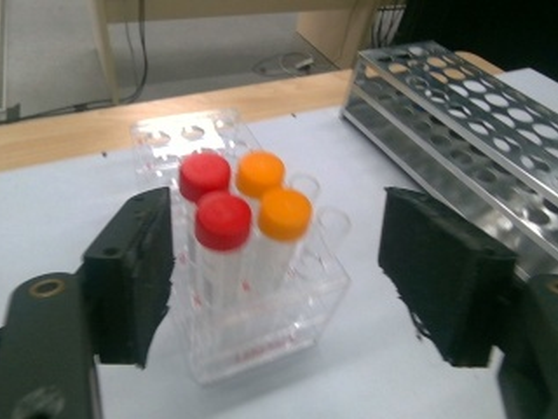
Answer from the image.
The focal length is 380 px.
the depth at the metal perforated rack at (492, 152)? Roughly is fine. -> Roughly 27 centimetres
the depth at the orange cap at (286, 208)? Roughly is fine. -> Roughly 15 centimetres
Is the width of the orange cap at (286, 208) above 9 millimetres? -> Yes
